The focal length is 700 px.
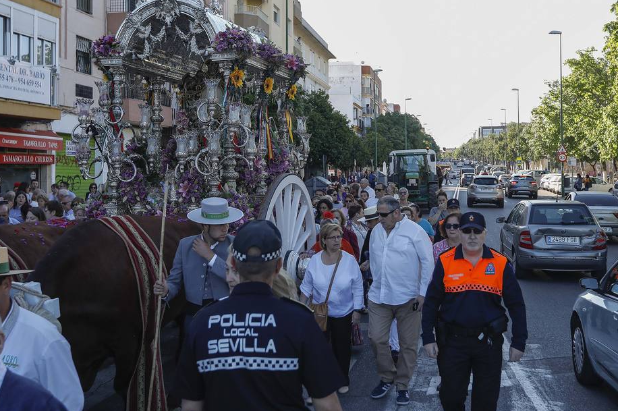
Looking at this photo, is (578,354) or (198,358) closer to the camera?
(198,358)

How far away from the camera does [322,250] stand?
6.55 metres

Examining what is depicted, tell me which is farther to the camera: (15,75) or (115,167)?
(15,75)

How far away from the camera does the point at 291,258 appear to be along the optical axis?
809cm

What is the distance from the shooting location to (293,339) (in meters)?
2.69

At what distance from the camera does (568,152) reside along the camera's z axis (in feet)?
195

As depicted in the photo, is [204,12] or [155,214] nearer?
[155,214]

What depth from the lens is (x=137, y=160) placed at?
31.5 feet

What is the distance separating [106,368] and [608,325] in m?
5.30

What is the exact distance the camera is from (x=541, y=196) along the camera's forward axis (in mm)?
46785

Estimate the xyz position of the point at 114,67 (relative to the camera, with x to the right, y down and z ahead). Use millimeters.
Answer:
(-2440, -1733, 8944)

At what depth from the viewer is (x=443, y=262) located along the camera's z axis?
4879 millimetres

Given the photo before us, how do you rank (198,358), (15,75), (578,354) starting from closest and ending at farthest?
(198,358)
(578,354)
(15,75)

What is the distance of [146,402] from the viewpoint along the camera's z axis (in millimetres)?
5569

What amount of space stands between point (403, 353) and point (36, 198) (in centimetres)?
948

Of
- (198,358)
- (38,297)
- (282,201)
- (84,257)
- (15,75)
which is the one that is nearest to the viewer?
(198,358)

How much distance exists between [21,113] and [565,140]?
164 feet

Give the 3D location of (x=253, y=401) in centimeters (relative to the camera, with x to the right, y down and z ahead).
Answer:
(-20, 73, 268)

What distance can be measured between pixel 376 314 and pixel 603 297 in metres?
2.01

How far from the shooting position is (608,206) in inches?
738

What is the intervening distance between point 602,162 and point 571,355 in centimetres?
6102

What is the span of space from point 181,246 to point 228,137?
10.8 ft

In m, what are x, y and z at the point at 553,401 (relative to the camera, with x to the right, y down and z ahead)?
(2.16, 1.73, 6.19)
